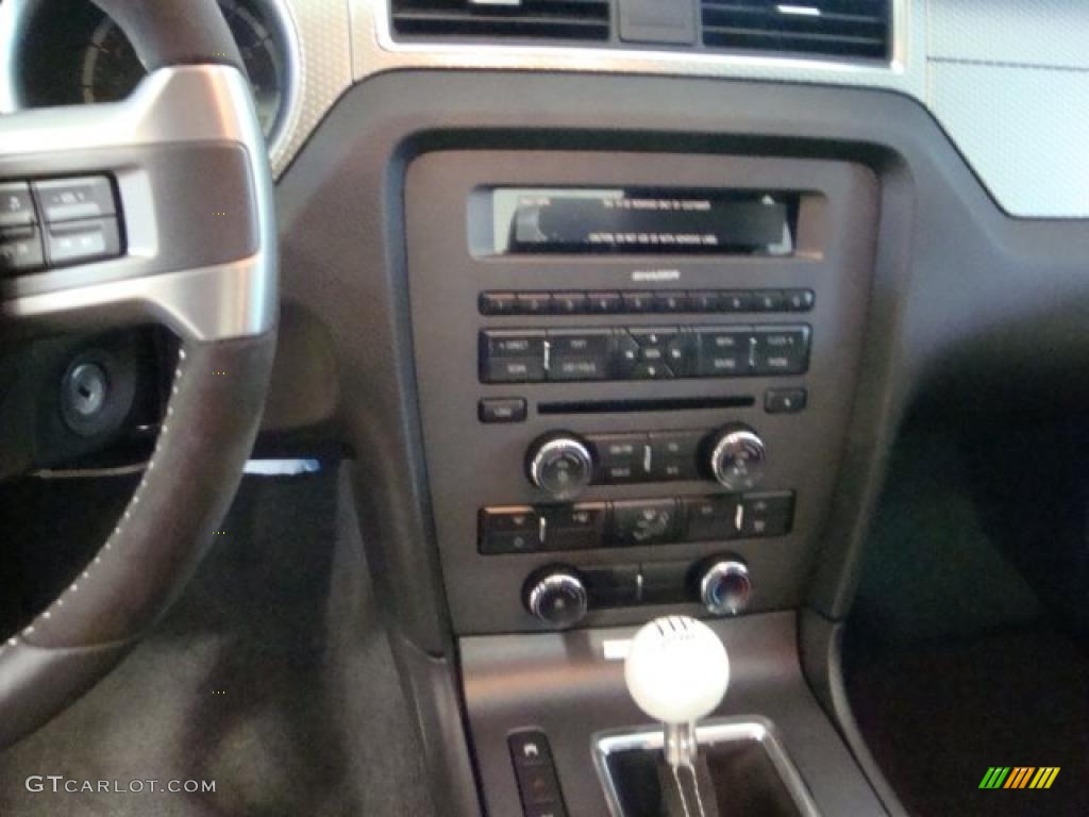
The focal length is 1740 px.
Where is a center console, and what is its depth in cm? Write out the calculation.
Pixel: (631, 377)
Endpoints: (546, 629), (702, 157)
Span in the image = sqrt((702 - 546)^2 + (629 - 157)^2) = 497 px
Real span ≈ 28.4 cm
Distance from the camera = focal length * real span / span in the image = 1740 * 28.4 / 497 = 99.4 cm
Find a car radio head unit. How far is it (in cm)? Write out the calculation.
Pixel: (630, 220)
Endpoints: (469, 220), (792, 223)
Span in the image = sqrt((792 - 469)^2 + (223 - 220)^2) = 323 px
Real span ≈ 18.0 cm
Distance from the camera = focal length * real span / span in the image = 1740 * 18.0 / 323 = 97.0 cm
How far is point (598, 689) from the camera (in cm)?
105.1
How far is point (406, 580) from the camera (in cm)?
103.0
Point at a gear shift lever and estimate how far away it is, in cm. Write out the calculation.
Pixel: (677, 679)
Endpoints: (673, 616), (683, 765)
Span in the image = sqrt((683 - 673)^2 + (765 - 616)^2) = 149 px
Real span ≈ 7.6 cm
Distance from the camera = focal length * real span / span in the image = 1740 * 7.6 / 149 = 88.8 cm
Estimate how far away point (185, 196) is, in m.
0.762
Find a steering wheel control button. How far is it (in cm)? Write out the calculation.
Pixel: (76, 198)
Endpoints: (37, 198), (112, 197)
Span in the image = sqrt((112 - 37)^2 + (198 - 197)^2) = 75 px
Real span ≈ 3.3 cm
Distance from the camera = focal length * real span / span in the image = 1740 * 3.3 / 75 = 76.6 cm
